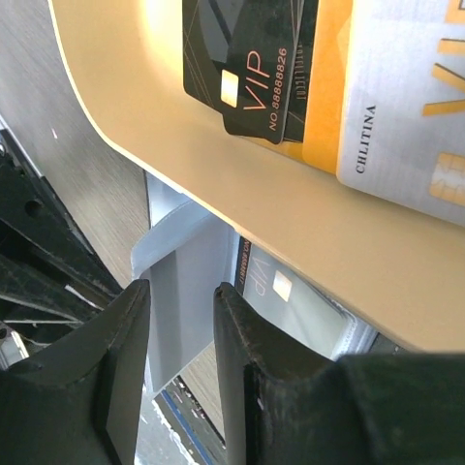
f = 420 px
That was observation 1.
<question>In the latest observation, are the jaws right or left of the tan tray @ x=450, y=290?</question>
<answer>Left</answer>
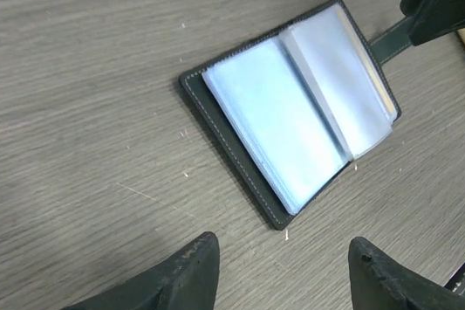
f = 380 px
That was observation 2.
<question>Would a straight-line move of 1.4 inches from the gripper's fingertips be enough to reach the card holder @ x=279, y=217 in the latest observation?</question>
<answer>No</answer>
